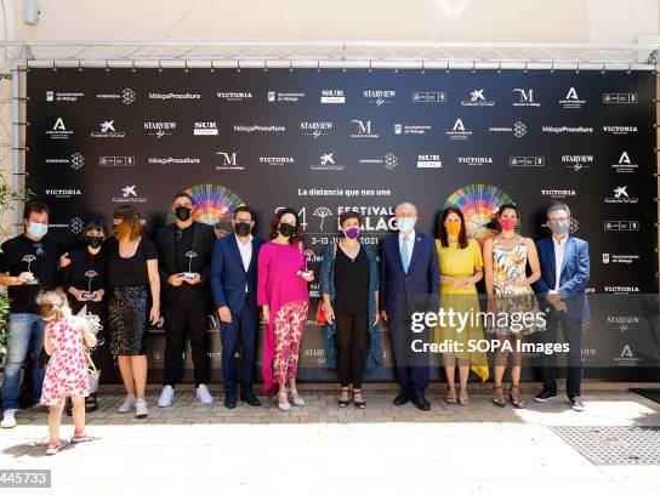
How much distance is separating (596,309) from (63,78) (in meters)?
5.83

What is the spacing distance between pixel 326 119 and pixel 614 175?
2.95m

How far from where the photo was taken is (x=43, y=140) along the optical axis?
17.9ft

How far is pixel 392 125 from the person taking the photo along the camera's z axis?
18.0 ft

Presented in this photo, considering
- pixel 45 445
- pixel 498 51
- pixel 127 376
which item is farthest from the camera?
pixel 498 51

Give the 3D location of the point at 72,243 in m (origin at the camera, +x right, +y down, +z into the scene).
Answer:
(-2.49, -0.04, 5.28)

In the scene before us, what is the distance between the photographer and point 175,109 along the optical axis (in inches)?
216

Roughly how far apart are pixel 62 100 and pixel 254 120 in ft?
6.31

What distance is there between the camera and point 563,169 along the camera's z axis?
552cm

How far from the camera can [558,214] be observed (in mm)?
5090

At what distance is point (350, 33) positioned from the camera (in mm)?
5750

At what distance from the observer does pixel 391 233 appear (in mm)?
5441

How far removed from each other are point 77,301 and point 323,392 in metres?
2.46

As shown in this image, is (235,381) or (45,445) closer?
(45,445)

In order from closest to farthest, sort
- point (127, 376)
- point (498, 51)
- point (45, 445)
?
point (45, 445)
point (127, 376)
point (498, 51)

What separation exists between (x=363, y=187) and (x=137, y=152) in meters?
2.28

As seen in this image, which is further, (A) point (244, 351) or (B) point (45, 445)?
(A) point (244, 351)

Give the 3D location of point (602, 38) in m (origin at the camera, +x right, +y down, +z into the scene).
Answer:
(2.88, -2.21, 5.79)

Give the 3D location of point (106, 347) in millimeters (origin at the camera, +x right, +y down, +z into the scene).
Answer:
(-2209, 988, 5402)

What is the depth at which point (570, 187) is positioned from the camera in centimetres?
552

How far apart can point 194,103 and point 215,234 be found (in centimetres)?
138

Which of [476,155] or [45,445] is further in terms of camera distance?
[476,155]

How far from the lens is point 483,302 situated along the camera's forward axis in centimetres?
526
